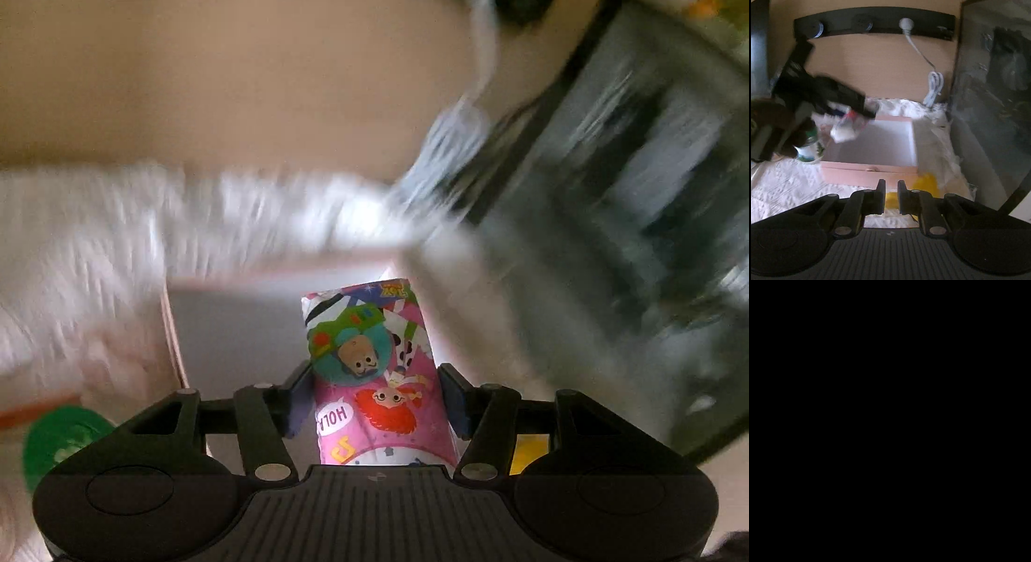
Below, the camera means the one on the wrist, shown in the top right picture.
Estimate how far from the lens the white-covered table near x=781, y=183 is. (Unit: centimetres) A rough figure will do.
31 cm
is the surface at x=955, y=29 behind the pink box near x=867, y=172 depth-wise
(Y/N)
Y
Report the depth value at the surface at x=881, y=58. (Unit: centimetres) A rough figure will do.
46 cm
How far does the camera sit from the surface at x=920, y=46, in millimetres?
428 mm
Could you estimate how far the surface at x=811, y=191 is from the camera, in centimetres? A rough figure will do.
31 cm
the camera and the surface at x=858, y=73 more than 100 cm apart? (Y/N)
N
